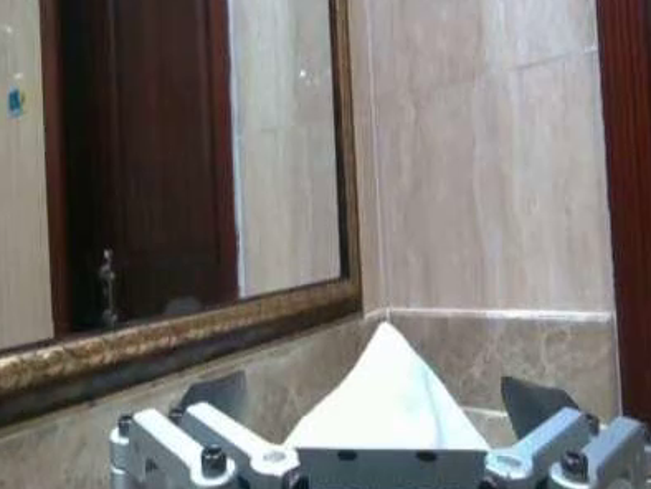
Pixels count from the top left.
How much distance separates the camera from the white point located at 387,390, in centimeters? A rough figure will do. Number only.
57
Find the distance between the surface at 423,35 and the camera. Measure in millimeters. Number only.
882
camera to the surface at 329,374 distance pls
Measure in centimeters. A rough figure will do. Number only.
78
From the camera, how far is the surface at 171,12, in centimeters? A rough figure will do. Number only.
138
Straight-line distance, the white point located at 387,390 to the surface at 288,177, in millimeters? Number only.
548
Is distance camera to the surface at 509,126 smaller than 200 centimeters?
yes
